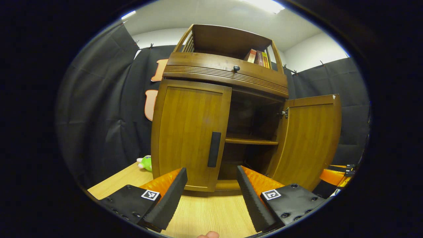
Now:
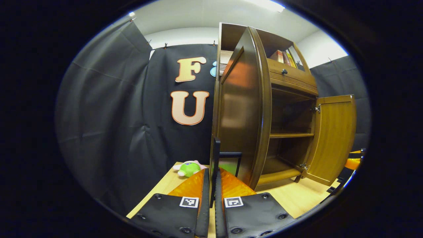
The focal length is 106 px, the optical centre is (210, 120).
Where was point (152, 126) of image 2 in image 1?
[127, 120]
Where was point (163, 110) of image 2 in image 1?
[139, 107]
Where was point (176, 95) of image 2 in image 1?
[150, 94]
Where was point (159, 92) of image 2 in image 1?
[136, 90]
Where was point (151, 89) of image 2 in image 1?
[130, 87]
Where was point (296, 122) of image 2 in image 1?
[263, 127]
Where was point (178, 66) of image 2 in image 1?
[156, 66]
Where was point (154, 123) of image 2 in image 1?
[129, 118]
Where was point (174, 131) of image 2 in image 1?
[145, 127]
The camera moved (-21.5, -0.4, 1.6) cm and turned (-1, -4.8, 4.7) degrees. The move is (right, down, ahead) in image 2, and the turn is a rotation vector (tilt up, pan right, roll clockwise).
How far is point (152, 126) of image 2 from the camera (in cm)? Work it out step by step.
Same point in image 1: (127, 120)
Lens distortion: too large to triangulate
Depth ≈ 84.9 cm
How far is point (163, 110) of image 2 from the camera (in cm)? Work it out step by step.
Same point in image 1: (139, 107)
Lens distortion: too large to triangulate
Depth ≈ 89.0 cm
